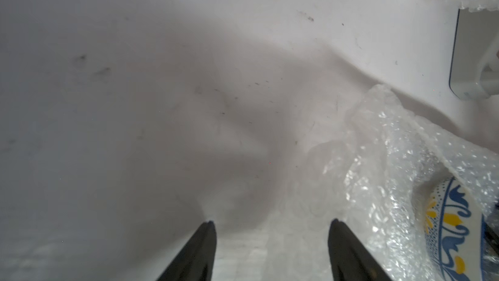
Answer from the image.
Scanning the image from right to left, would you reach the grey tape dispenser after or before the gripper?
Before
Is the grey tape dispenser farther from the left or right edge of the photo?
Left
